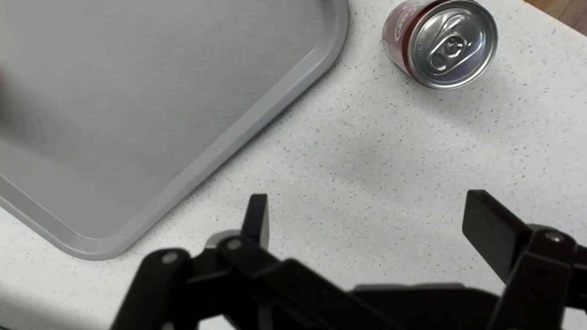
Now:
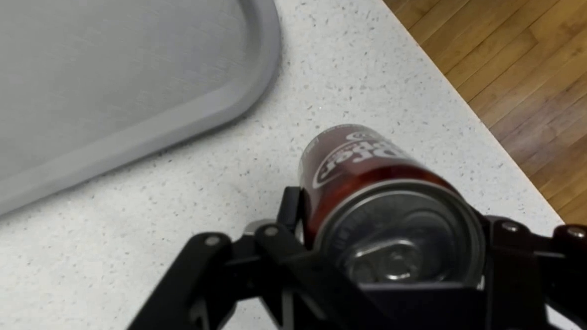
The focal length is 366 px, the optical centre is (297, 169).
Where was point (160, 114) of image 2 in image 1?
[275, 84]
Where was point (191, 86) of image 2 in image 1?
[291, 56]
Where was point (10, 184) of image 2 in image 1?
[192, 167]
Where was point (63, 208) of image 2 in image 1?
[229, 173]
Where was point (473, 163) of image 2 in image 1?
[528, 38]
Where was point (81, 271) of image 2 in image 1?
hidden
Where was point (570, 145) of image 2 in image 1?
out of view
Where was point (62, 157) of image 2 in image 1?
[219, 137]
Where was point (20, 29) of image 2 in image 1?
[171, 59]
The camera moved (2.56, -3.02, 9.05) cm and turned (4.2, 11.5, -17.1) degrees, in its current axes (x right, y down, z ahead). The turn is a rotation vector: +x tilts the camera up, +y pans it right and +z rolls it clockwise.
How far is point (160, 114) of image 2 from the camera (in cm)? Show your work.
Same point in image 1: (275, 84)
Lens distortion: small
Without the rotation = (275, 84) rotated by (-4.2, -11.5, 17.1) degrees = (224, 96)
Shift in x = 224 - 160 = 64 px
Pixels from centre = 224 - 297 = -73 px
Depth = (focal length * move right - pixels from centre * move ahead) / shift = (366 * 2.56 - (-73) * 9.05) / 64 = (936.96 - (-660.65)) / 64 = 1597.61 / 64 = 25.0 cm
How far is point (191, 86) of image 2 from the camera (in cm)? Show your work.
Same point in image 1: (291, 56)
Lens distortion: small
Without the rotation = (291, 56) rotated by (-4.2, -11.5, 17.1) degrees = (248, 75)
Shift in x = 248 - 191 = 57 px
Pixels from centre = 248 - 297 = -49 px
Depth = (focal length * move right - pixels from centre * move ahead) / shift = (366 * 2.56 - (-49) * 9.05) / 57 = (936.96 - (-443.45)) / 57 = 1380.41 / 57 = 24.2 cm
